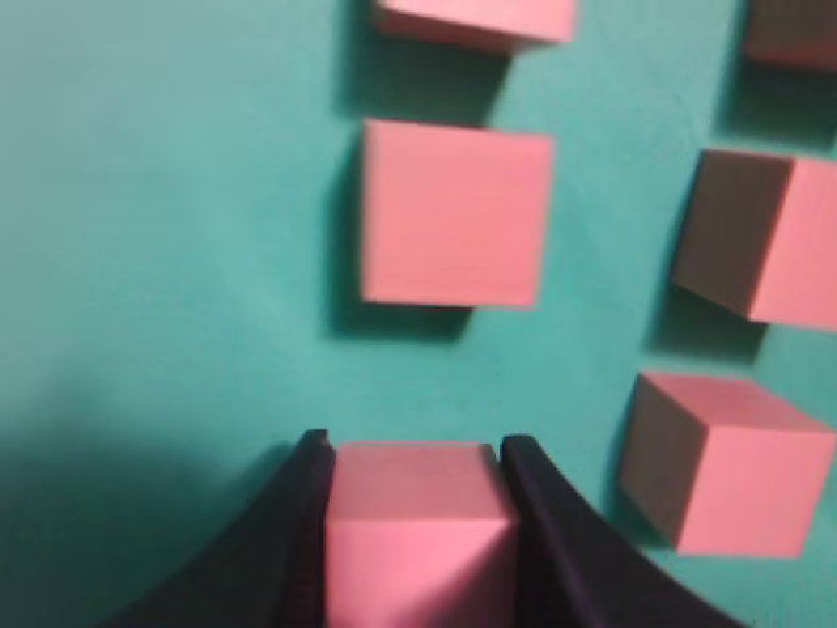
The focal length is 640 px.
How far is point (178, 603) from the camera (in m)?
0.067
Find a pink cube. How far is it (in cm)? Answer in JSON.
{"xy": [454, 196], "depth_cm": 11.4}
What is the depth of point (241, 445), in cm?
15.0
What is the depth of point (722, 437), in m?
0.135
